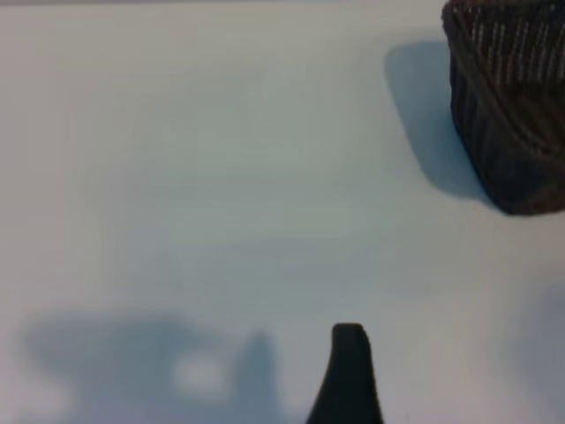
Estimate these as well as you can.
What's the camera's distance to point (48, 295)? approximately 31.2 cm
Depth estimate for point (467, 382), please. approximately 29.4 cm
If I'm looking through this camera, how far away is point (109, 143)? approximately 38.7 cm
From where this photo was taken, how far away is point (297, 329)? approximately 30.7 cm
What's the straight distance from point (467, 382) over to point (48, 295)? approximately 28.2 cm
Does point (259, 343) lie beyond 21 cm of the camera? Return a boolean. true
